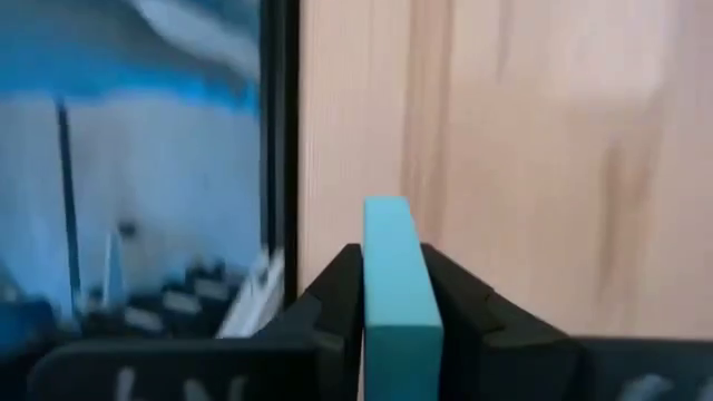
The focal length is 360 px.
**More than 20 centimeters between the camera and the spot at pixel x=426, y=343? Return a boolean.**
False

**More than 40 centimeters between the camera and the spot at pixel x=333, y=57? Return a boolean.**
False

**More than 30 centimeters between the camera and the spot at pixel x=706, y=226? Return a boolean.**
False

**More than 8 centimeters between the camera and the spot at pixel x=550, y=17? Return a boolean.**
True

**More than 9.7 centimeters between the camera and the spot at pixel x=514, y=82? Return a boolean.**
True

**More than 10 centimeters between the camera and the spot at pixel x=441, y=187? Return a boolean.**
True

